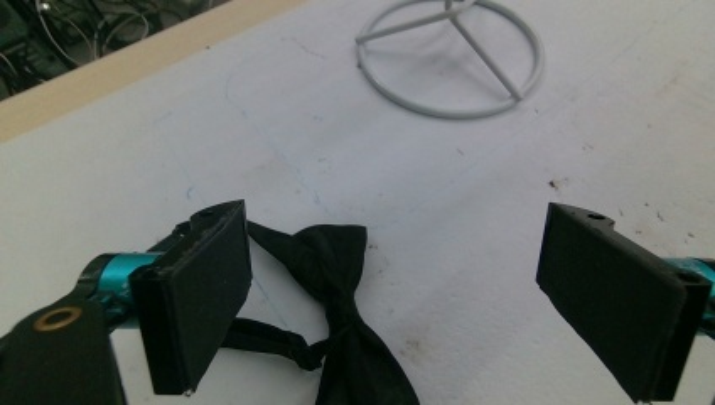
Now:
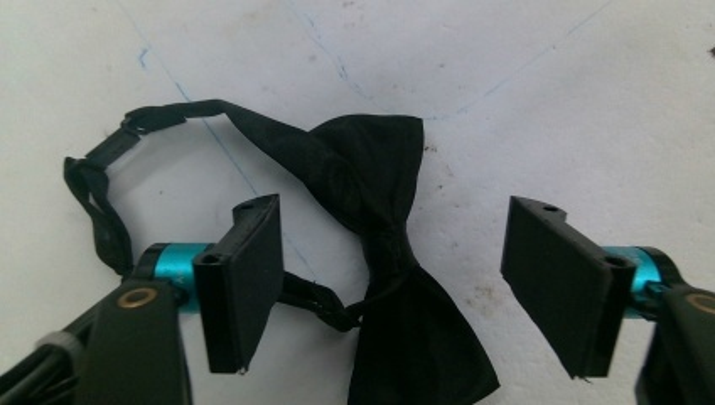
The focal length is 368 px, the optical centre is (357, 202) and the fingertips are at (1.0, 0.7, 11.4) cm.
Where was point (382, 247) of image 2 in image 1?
[335, 305]
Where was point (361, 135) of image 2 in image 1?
[326, 237]
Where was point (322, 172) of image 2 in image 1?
[299, 259]
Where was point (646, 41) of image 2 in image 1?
[509, 178]
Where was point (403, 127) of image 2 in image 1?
[353, 231]
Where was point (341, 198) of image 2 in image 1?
[310, 275]
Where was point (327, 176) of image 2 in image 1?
[302, 262]
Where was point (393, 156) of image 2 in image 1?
[346, 249]
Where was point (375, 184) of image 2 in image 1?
[333, 267]
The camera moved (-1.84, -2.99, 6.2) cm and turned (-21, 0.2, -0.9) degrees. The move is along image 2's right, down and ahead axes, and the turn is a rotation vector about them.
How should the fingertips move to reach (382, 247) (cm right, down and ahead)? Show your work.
Match in image 1: (335, 305)
Lens distortion: small
Without the rotation = (335, 305) rotated by (21, -0.2, 0.9) degrees = (334, 167)
Disparity in y = 167 - 247 = -80 px
Pixels from centre = 167 - 202 = -35 px
Depth = (focal length * move down - pixels from centre * move ahead) / disparity = (368 * (-2.99) - (-35) * 6.2) / (-80) = (-1100.32 - (-217)) / (-80) = -883.32 / (-80) = 11.0 cm
Right of the camera = (x - centre x) * depth / focal length = (382 - 357) * 11.0 / 368 = 0.7 cm
Down from the camera = (y - centre y) * depth / focal length = (247 - 202) * 11.0 / 368 = 1.3 cm
From the fingertips = (right, down, depth) - fingertips = (0.7, 1.3, 11.0) - (1.0, 0.7, 11.4) = (-0.3, 0.6, -0.4) cm
Between the fingers? yes
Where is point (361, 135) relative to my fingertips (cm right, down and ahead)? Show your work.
Match in image 1: (326, 237)
Lens distortion: small
Without the rotation = (326, 237) rotated by (21, -0.2, 0.9) degrees = (324, 99)
Disparity in x = 324 - 361 = -37 px
Pixels from centre = 324 - 357 = -33 px
Depth = (focal length * move right - pixels from centre * move ahead) / disparity = (368 * (-1.84) - (-33) * 6.2) / (-37) = (-677.12 - (-204.6)) / (-37) = -472.52 / (-37) = 12.8 cm
Right of the camera = (x - centre x) * depth / focal length = (361 - 357) * 12.8 / 368 = 0.1 cm
Down from the camera = (y - centre y) * depth / focal length = (135 - 202) * 12.8 / 368 = -2.3 cm
From the fingertips = (right, down, depth) - fingertips = (0.1, -2.3, 12.8) - (1.0, 0.7, 11.4) = (-0.9, -3.0, 1.4) cm
Between the fingers? no
